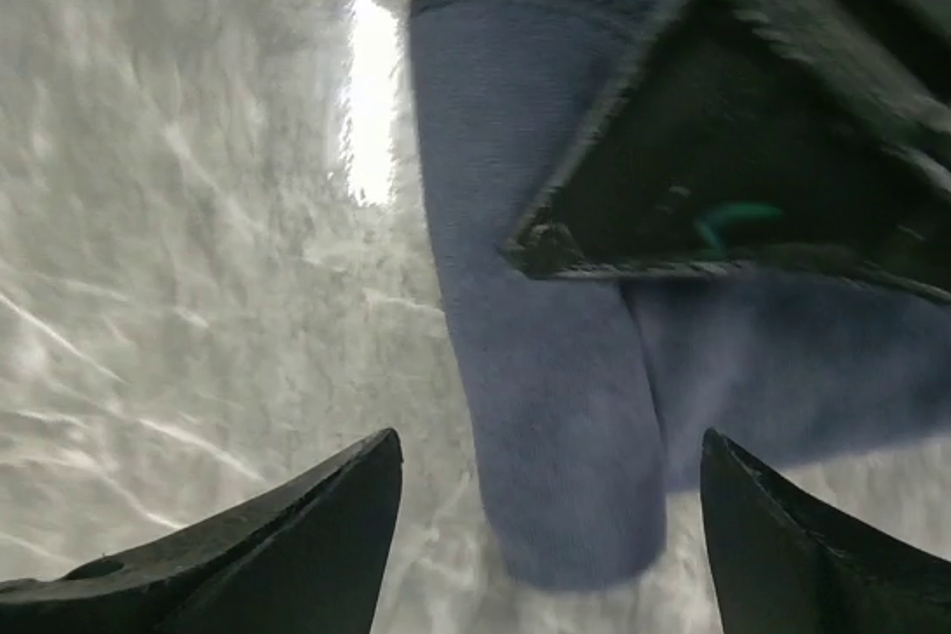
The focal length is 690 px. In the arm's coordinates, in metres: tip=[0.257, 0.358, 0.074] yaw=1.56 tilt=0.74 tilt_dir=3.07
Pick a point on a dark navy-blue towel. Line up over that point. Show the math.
Dark navy-blue towel: pixel (598, 384)
Going straight down, the gripper lands at: (546, 413)
Error right in the image ≈ 0.014 m
Error up in the image ≈ 0.007 m
Image right, in the arm's axes = (cos(yaw), sin(yaw)) = (cos(1.56), sin(1.56)) = (0.011, 1.000)
Image up, in the arm's axes = (-sin(yaw), cos(yaw)) = (-1.000, 0.011)
Move = error right · image right + error up · image up = 0.014 · (0.011, 1.000) + 0.007 · (-1.000, 0.011) = (-0.007, 0.014) m
Goal = tip + move = (0.257, 0.358) + (-0.007, 0.014) = (0.250, 0.372) m
Distance to move = √((-0.007)² + 0.014²) = 0.016 m
Lined up before the move (within 0.02 m)? 0.016 < 0.02, so yes
